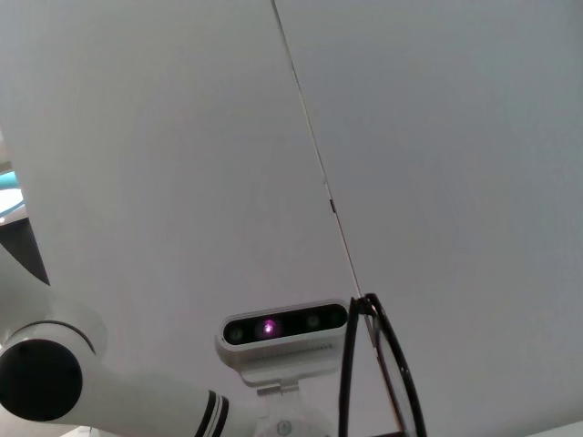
Give me the range from the camera to point (175, 149). Report lengths in centimeters.
73.5

Say whether point (136, 281) is located less than 33 centimeters from the camera that shot this.
nope

Checking: how far is point (119, 141) from my camera right now? Report lengths in centimeters.
73.4

Along the viewing direction, how far away is point (466, 225)? Report lengths in centimeters.
73.7

